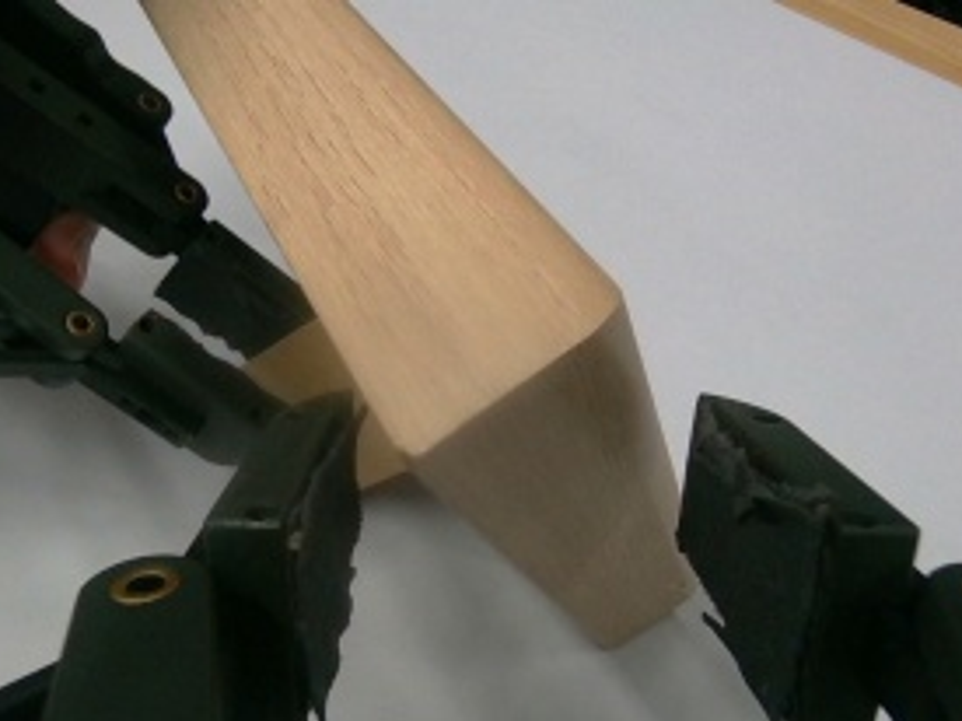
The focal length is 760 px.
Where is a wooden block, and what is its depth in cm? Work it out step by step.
Pixel: (467, 302)
Edge pixels: (340, 348), (550, 222)
Apparent span = √((550 − 340)² + (348 − 222)²) = 245 px
True span ≈ 2.9 cm
Distance = focal length × true span ÷ apparent span = 760 × 2.9 ÷ 245 = 9.0 cm
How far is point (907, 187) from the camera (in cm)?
28.3
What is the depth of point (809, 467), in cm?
8.1
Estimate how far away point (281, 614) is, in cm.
7.3
